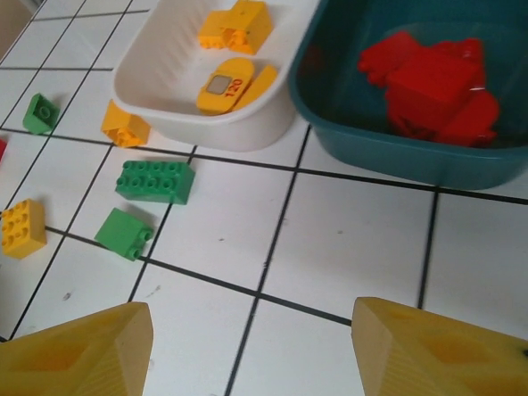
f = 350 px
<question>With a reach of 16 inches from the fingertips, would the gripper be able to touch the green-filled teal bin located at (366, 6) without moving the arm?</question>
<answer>yes</answer>
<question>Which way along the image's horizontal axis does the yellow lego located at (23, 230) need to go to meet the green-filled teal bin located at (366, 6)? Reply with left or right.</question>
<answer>right</answer>
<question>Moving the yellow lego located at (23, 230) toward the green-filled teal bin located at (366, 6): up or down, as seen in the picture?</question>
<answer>up</answer>
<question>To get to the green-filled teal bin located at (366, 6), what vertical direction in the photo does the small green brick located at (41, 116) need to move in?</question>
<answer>up</answer>
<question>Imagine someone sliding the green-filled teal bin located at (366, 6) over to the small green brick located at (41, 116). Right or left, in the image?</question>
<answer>left</answer>
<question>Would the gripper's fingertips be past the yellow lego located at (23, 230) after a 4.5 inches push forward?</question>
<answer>no</answer>
